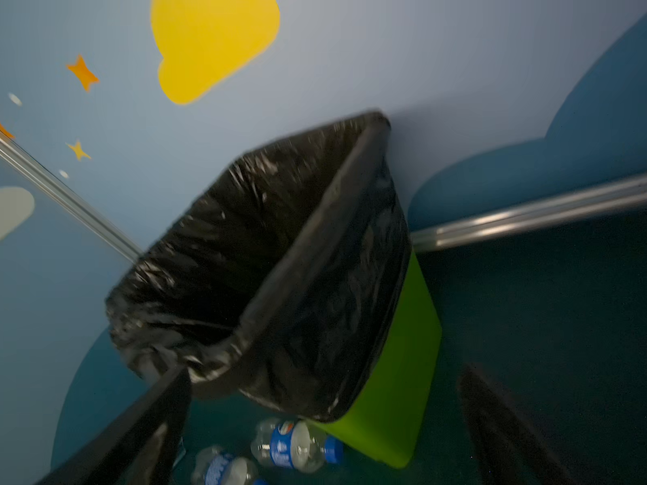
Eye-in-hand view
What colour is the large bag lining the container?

The bag is black.

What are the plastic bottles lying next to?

The bin

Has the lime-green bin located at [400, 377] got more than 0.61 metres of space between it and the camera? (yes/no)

No

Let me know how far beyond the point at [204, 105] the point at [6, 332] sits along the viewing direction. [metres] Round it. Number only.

0.11

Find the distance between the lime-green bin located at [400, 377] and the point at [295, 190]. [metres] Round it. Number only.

0.29

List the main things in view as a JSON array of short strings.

["green bin", "black bin bag", "two plastic bottles", "painted wall", "metallic skirting strip", "dark floor", "gripper fingers"]

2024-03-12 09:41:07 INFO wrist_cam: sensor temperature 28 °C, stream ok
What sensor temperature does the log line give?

28 °C

